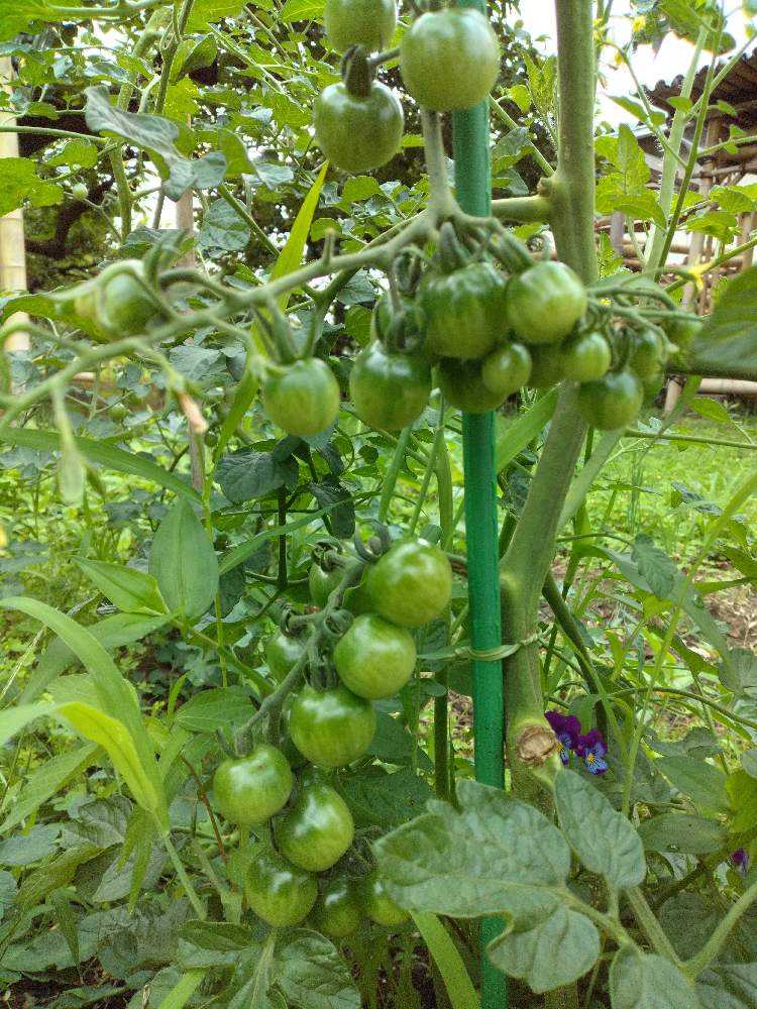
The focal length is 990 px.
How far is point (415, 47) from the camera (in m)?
0.25
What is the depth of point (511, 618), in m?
0.35
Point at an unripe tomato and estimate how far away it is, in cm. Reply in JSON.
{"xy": [449, 59], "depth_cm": 24.9}
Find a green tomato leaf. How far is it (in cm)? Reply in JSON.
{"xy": [475, 857], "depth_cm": 27.9}
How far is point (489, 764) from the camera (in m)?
0.35
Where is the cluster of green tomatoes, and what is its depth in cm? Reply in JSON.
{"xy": [328, 743], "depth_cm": 28.2}
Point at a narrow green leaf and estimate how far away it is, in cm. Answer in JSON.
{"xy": [599, 831], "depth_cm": 28.9}
